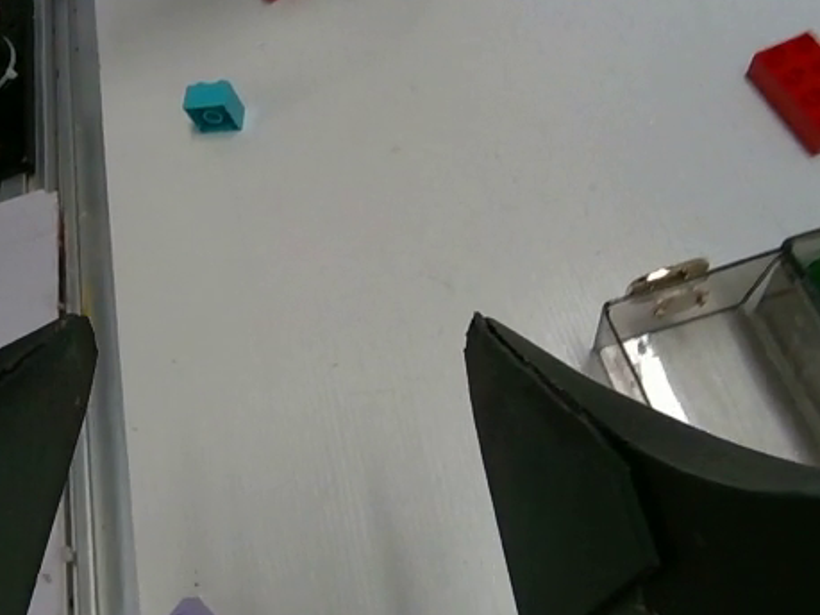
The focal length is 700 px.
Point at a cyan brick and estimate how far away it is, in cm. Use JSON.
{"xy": [213, 104], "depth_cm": 46.8}
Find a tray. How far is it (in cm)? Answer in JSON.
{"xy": [711, 335], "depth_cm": 35.4}
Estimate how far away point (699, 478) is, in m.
0.07
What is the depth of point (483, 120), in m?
0.44
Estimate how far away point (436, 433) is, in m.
0.37
